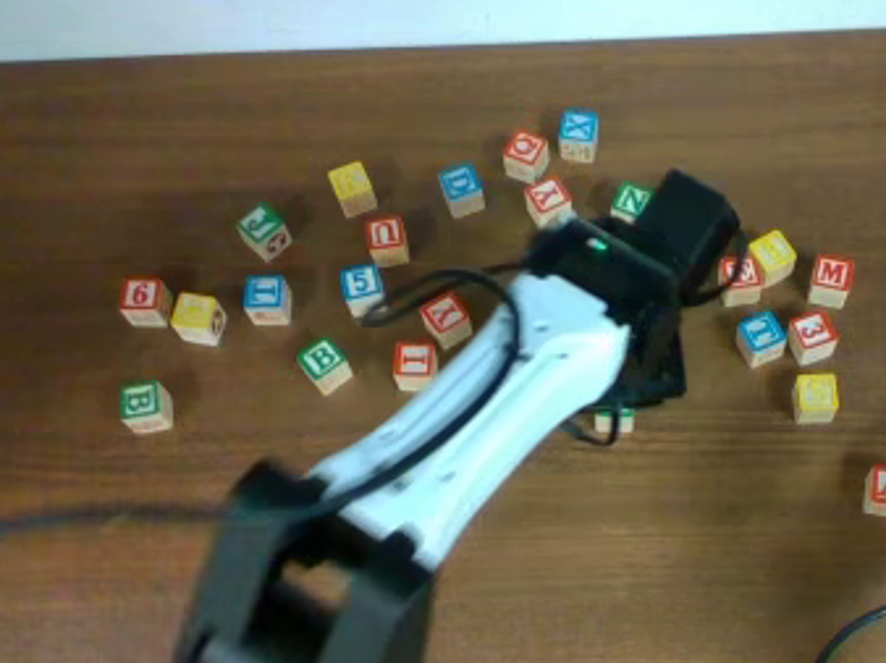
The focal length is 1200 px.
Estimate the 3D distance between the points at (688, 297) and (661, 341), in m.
0.080
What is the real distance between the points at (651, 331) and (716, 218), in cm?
11.8
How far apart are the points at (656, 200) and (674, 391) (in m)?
0.155
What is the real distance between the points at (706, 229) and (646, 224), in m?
0.039
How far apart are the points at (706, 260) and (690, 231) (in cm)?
3.2
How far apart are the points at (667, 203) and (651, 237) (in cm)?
2.3
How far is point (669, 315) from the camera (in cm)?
64.2
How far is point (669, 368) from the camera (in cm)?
81.2
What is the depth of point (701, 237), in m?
0.712
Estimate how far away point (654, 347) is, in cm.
64.8
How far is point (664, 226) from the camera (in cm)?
69.9
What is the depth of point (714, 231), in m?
0.721
